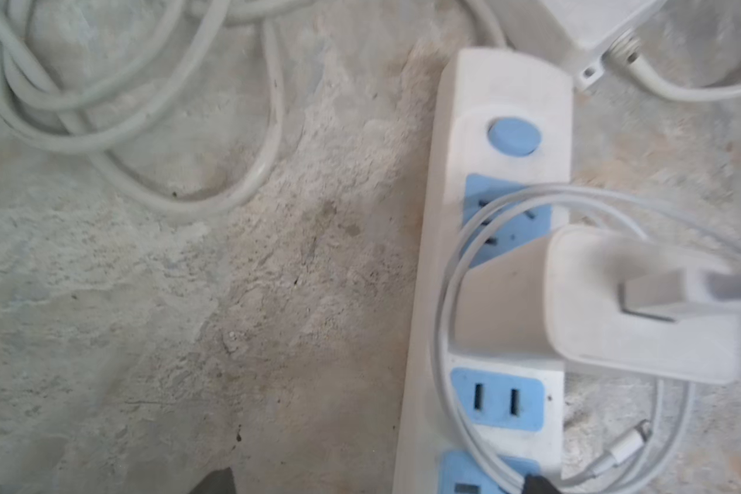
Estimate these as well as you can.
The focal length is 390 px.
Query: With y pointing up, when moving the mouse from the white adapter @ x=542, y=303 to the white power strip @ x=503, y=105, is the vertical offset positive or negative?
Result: Positive.
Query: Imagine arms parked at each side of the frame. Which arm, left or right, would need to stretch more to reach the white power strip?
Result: Left.
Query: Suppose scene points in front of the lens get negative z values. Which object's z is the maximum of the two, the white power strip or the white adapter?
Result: The white adapter.
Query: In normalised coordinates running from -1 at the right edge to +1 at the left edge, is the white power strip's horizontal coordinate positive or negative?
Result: Negative.
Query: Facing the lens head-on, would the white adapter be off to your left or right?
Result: Left.
